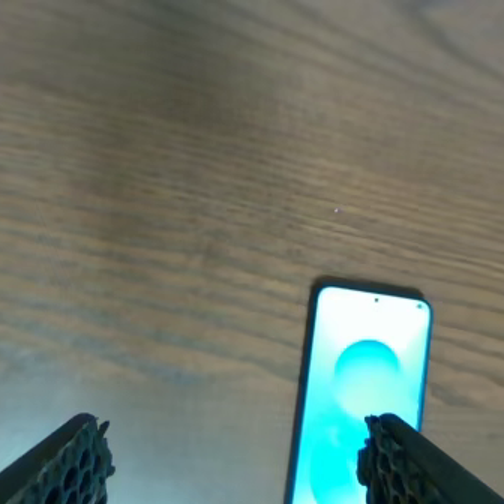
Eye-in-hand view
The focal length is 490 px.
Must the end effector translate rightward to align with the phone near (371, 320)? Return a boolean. true
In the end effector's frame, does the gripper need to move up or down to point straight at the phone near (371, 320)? down
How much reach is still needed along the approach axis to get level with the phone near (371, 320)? 0.164 metres
